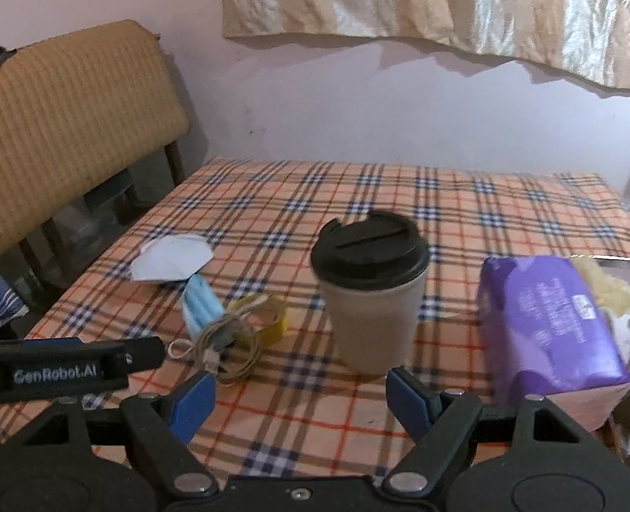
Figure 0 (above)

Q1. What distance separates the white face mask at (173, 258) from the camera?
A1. 16.3 inches

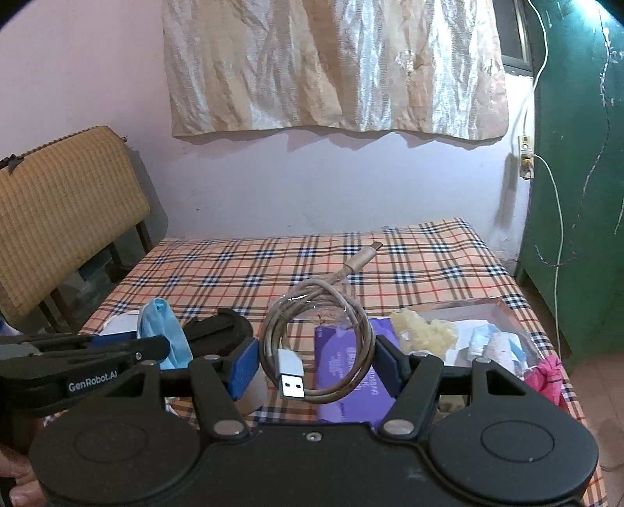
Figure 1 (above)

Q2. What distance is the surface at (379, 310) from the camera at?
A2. 18.4 inches

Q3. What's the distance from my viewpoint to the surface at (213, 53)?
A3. 30.2 inches

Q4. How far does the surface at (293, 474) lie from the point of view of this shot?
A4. 1.7 inches

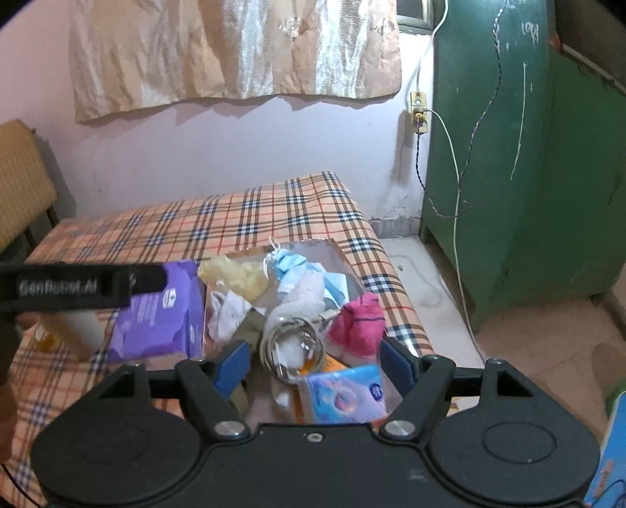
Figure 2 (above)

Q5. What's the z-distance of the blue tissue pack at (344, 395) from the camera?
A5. 8.9 inches

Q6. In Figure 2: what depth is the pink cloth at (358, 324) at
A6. 11.0 inches

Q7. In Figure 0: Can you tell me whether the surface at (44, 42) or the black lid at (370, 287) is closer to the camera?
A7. the black lid at (370, 287)

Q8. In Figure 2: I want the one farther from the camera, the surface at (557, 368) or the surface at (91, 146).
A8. the surface at (91, 146)

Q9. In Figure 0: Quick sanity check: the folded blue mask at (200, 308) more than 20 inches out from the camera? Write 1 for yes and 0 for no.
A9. 0

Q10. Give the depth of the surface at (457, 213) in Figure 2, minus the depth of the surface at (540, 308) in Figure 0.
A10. 25.1 inches

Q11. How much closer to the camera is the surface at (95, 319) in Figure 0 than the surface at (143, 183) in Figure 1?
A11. 29.9 inches

